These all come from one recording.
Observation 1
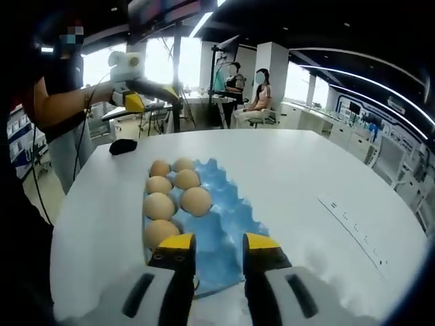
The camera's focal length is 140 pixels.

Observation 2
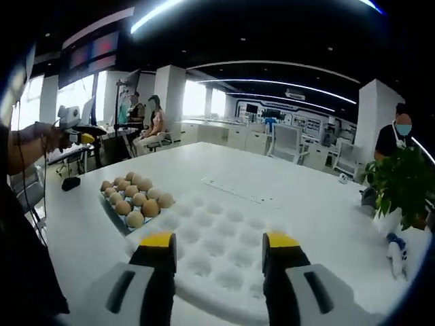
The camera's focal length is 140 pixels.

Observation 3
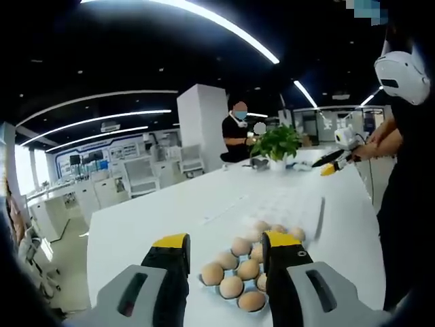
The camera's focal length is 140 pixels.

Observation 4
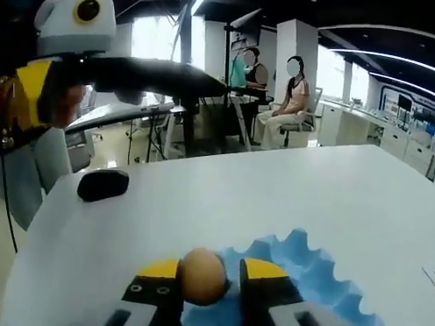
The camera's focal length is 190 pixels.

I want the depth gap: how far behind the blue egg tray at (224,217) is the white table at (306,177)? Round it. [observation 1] 6 in
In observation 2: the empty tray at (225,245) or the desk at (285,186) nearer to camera the empty tray
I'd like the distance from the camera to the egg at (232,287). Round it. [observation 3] 7 in
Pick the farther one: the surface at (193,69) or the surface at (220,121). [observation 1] the surface at (193,69)
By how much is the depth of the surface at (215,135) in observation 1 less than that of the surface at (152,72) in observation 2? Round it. 131 in
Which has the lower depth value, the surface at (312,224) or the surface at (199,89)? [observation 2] the surface at (312,224)
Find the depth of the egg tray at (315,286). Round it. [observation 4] 5 in
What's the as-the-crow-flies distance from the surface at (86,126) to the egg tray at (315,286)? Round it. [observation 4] 18 in
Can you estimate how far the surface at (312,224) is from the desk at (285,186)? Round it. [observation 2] 9 in
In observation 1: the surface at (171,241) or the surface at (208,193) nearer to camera the surface at (171,241)
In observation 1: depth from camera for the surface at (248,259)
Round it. 3 in
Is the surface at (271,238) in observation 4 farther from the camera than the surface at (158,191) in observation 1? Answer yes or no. no
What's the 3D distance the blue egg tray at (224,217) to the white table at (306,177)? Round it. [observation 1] 11 in
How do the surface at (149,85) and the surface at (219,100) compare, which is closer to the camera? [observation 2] the surface at (149,85)
